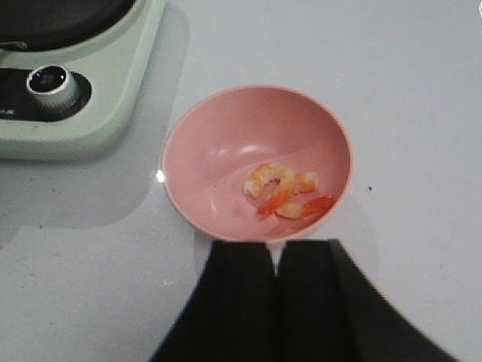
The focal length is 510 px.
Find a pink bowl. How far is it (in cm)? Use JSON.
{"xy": [243, 128], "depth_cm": 40.9}
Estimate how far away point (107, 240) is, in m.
0.386
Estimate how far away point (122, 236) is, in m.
0.388
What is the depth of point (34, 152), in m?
0.380
